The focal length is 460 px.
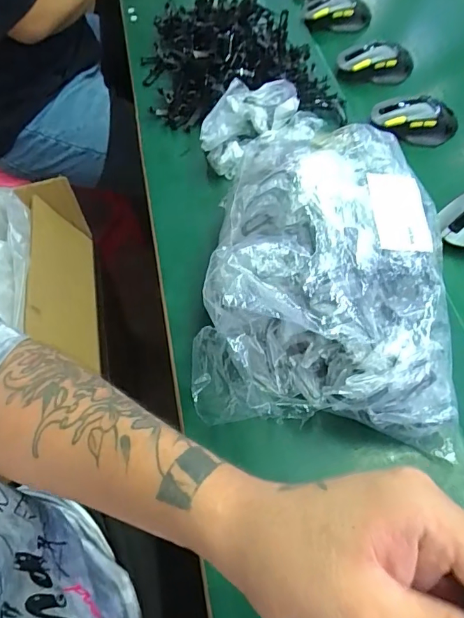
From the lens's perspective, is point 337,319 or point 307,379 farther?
point 307,379

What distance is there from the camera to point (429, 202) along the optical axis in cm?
41.5

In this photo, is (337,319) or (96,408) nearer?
(96,408)

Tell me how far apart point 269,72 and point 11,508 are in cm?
57.6

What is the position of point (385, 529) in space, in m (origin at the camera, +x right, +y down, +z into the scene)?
(0.060, 0.087, 0.180)

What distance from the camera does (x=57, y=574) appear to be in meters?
0.340

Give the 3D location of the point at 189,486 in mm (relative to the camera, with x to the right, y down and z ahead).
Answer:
(-21, 88, 226)

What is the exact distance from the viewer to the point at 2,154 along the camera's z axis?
2.875 feet

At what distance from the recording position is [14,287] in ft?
2.330

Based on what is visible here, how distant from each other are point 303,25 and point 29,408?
67.8 cm

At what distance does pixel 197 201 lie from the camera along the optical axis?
1.815ft

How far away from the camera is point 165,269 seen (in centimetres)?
53.4

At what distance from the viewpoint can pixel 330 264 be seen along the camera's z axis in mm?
361

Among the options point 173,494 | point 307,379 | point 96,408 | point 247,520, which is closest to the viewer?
point 247,520

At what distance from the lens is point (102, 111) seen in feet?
2.690

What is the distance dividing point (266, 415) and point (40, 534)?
0.626 ft

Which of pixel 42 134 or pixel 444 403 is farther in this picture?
pixel 42 134

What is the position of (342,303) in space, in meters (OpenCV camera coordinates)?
(0.091, -0.004, 0.376)

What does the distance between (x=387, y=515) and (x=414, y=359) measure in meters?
0.201

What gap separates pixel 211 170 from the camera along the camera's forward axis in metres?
0.603

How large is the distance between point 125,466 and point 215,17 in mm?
619

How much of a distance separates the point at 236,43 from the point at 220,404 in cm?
48.8

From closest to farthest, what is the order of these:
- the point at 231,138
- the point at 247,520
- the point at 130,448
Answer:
the point at 247,520, the point at 130,448, the point at 231,138
